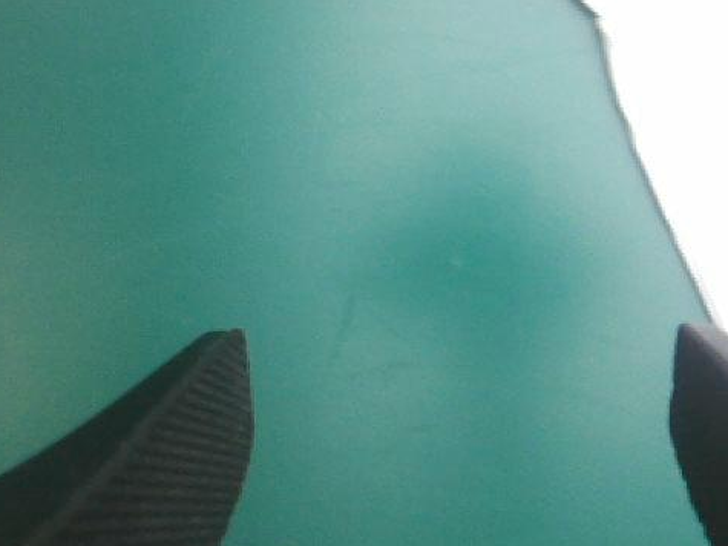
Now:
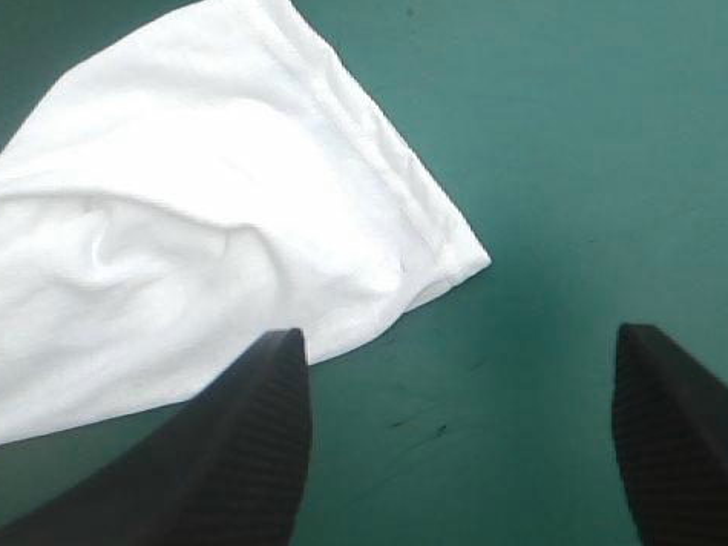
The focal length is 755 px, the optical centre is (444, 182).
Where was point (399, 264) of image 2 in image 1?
out of view
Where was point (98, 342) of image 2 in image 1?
out of view
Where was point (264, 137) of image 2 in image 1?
hidden
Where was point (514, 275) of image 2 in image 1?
out of view
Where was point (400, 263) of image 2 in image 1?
out of view
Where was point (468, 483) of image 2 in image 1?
out of view
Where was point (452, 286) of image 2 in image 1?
out of view
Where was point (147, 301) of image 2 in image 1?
out of view
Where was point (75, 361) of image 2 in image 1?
out of view
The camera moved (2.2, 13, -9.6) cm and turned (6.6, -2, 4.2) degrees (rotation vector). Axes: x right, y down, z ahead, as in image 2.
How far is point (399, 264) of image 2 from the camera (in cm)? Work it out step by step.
In image 1: out of view, so can't triangulate
Depth by eye ≈ 32.3 cm
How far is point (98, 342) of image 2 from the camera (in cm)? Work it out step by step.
In image 1: out of view, so can't triangulate
Depth by eye ≈ 32.8 cm
